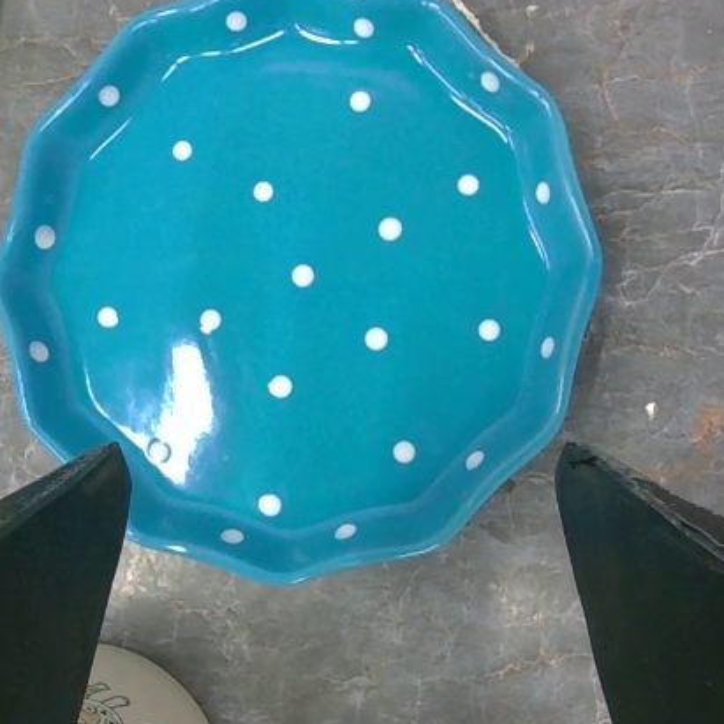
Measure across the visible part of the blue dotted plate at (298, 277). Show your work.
Actual span ≈ 19.1 cm
Opposite edges: (92, 67), (503, 478)
Span in the image = √((503 − 92)² + (478 − 67)²) = 581 px
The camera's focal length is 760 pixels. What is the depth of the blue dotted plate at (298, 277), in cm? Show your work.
Distance from the camera = focal length × actual span ÷ span in the image = 760 × 19.1 ÷ 581 = 25.0 cm
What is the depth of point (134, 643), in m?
0.27
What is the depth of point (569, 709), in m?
0.25
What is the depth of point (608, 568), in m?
0.12
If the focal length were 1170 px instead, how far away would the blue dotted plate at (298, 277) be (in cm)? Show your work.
Distance from the camera = focal length × actual span ÷ span in the image = 1170 × 19.1 ÷ 581 = 38.5 cm
